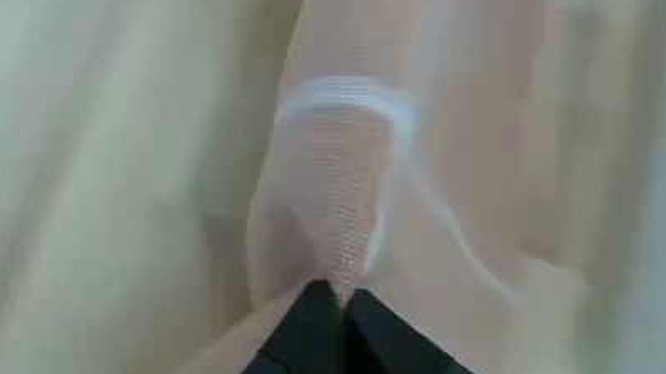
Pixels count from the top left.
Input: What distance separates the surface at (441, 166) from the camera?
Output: ~280 mm
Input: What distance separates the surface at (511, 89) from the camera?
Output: ~304 mm
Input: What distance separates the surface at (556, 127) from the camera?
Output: ~306 mm
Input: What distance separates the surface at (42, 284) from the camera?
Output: ~214 mm
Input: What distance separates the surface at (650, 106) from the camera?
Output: ~319 mm
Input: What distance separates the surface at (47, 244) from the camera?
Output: ~219 mm
